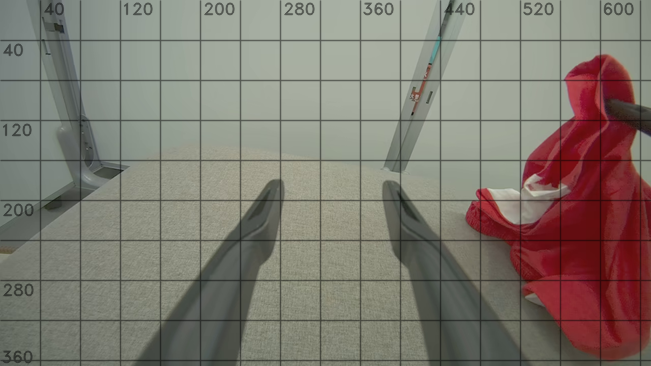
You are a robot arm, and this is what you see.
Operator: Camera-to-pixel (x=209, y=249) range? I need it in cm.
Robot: 25.4 centimeters
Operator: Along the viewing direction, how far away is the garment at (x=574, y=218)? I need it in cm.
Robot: 24.2 centimeters
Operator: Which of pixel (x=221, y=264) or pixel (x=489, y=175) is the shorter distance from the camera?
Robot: pixel (x=221, y=264)
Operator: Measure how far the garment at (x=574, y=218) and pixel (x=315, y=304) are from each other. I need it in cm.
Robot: 27.3 centimeters
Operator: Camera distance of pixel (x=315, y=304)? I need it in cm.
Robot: 22.2 centimeters
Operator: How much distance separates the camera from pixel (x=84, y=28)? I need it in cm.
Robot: 64.4 centimeters
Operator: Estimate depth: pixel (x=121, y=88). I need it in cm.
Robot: 72.3 centimeters
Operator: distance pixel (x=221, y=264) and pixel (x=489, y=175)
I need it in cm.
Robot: 95.4 centimeters
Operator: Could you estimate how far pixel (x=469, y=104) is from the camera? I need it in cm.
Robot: 71.7 centimeters
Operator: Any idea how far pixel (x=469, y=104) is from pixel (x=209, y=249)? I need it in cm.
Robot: 76.3 centimeters
